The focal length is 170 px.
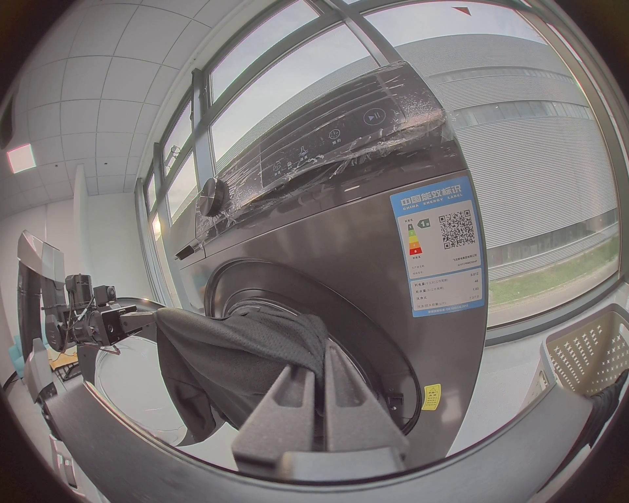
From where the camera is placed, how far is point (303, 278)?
0.618 ft

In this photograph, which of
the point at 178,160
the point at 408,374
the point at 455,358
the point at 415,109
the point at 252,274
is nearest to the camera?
the point at 415,109

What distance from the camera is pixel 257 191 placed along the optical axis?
0.593ft

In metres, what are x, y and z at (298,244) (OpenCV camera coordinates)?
(-0.017, -0.007, 0.178)

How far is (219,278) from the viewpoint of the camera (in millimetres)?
281

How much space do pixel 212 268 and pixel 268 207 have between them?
0.608 feet

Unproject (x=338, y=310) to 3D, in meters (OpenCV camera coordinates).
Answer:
(0.025, 0.065, 0.178)

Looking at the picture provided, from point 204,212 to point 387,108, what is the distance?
0.879ft

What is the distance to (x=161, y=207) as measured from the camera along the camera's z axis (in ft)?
6.382

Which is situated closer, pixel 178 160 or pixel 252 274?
pixel 252 274

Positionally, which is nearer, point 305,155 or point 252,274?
point 305,155

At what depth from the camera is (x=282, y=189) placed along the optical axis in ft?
0.544

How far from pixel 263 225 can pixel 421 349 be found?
0.217m

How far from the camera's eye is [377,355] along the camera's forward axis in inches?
6.60

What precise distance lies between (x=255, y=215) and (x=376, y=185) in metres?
0.137

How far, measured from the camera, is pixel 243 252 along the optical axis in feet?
0.737

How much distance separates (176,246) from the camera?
34.6 centimetres

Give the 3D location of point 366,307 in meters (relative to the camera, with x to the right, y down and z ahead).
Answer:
(0.050, 0.055, 0.158)

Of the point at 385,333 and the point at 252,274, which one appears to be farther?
the point at 252,274

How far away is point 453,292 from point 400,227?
0.240 feet

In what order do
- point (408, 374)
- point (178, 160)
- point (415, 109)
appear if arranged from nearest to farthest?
point (415, 109) < point (408, 374) < point (178, 160)

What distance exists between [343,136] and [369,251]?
104 millimetres

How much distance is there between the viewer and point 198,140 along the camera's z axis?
117.1cm
